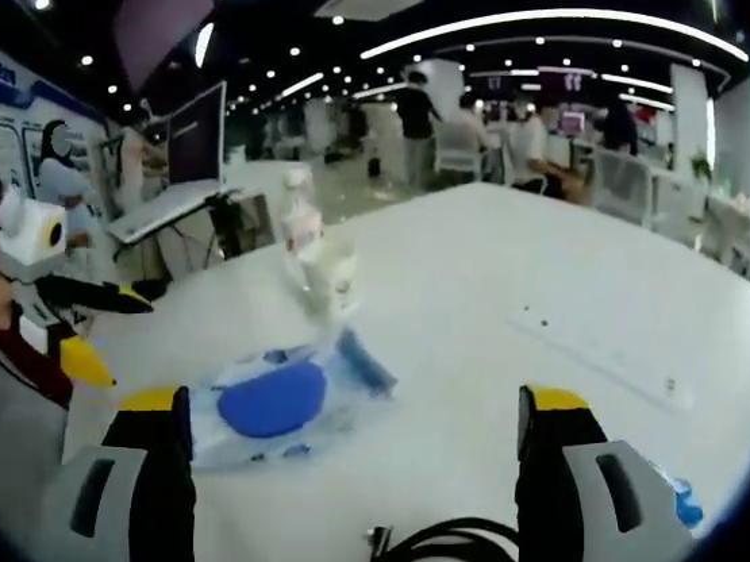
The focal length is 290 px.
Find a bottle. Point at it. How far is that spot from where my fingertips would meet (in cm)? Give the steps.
Where the fingertips would meet: pixel (374, 381), depth ≈ 12.8 cm
Bottle: pixel (299, 212), depth ≈ 36.5 cm
Ahead = object depth − fingertip depth = 36.5 − 12.8 = 23.7 cm
Right of the fingertips ≈ -7.9 cm
Down from the fingertips ≈ -12.3 cm
Straight-line distance = √(ahead² + right² + down²) = √(23.7² + (-7.9)² + (-12.3)²) = 27.8 cm
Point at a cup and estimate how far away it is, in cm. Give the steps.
Pixel: (329, 260)
Edges: (306, 276), (354, 276)
Size in the image = 354 − 306 = 48 px
True size ≈ 5.7 cm
Depth = focal length × true size ÷ size in the image = 290 × 5.7 ÷ 48 = 34.4 cm
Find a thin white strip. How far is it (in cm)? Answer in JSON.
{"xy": [422, 37], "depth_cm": 344.8}
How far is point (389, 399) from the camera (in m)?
0.233
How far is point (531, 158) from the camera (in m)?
1.803
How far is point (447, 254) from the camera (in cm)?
46.3
